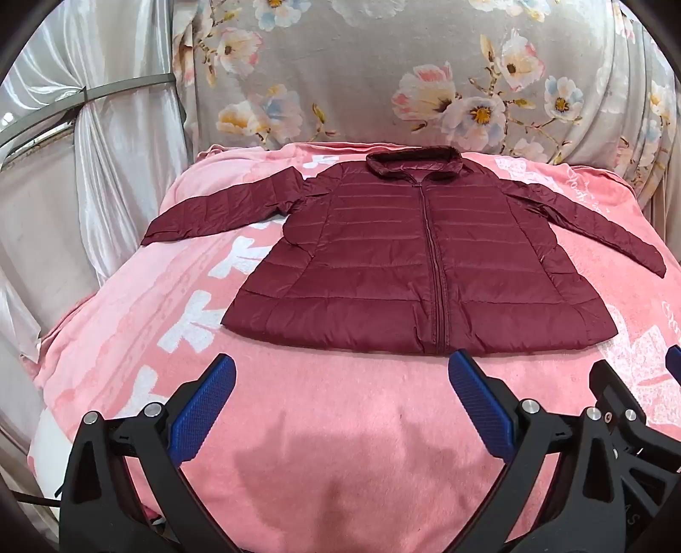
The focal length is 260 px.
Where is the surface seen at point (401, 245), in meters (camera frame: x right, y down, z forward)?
(0.086, -0.045, 0.366)

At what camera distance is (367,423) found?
207mm

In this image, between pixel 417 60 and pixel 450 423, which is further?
pixel 417 60

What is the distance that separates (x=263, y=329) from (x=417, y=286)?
18.2 cm

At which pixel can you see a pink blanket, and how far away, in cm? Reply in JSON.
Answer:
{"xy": [340, 425], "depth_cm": 20.9}

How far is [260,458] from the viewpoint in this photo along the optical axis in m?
0.186

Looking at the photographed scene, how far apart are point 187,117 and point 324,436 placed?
2.840 feet

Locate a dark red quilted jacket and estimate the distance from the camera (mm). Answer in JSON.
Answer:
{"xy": [408, 255], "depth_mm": 342}

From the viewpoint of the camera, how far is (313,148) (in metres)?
0.730

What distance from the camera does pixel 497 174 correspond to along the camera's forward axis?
0.568 metres

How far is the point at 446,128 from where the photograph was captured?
0.615 m

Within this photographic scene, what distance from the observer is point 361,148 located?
711 millimetres

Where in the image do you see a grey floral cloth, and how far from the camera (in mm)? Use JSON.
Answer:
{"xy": [383, 76], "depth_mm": 521}

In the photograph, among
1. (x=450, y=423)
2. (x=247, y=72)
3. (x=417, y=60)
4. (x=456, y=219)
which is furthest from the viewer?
(x=247, y=72)

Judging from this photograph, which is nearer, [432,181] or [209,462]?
[209,462]

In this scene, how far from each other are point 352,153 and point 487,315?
0.640 meters

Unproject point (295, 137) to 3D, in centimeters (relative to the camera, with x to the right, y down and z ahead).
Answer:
(-14.4, -43.4, 72.5)

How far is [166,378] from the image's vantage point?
9.56 inches

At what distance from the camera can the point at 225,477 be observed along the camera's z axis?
168mm

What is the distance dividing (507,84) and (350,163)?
1.728 ft
